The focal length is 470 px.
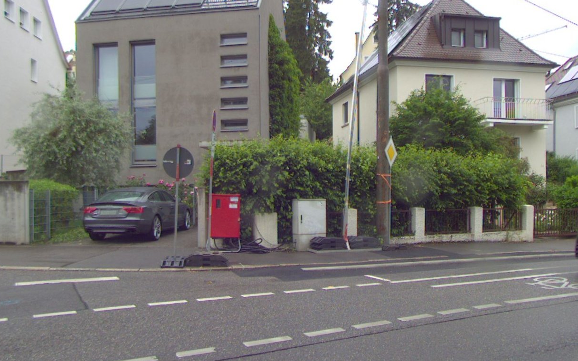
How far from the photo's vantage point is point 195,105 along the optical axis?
736 inches

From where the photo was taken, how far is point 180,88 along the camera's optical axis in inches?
740

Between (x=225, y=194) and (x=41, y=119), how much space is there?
7844 mm

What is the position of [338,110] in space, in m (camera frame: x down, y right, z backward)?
(-4.52, 3.35, -32.10)

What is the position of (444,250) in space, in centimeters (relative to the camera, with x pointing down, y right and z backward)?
(166, 384, -1171)

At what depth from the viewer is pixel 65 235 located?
12591 millimetres

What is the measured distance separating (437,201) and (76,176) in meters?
12.9

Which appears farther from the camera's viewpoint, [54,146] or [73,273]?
[54,146]

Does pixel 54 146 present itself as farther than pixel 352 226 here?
Yes

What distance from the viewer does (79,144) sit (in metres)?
14.9

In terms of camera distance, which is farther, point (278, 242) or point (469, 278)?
point (278, 242)

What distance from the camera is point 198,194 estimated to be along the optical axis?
11162mm

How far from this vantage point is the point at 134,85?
19.3 m

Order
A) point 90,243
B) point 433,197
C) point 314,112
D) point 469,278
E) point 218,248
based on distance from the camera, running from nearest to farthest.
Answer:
point 469,278 < point 218,248 < point 90,243 < point 433,197 < point 314,112

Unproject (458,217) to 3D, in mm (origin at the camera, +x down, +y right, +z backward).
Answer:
(1120, 5339, -14985)

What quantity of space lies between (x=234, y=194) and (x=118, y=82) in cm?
1098

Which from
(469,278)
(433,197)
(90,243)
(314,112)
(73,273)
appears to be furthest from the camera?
(314,112)

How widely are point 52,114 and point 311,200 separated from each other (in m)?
9.12

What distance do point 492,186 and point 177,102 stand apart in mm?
12008

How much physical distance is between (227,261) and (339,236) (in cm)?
336

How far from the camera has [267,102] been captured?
68.0 ft

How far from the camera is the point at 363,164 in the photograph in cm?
1260

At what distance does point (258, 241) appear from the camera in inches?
440
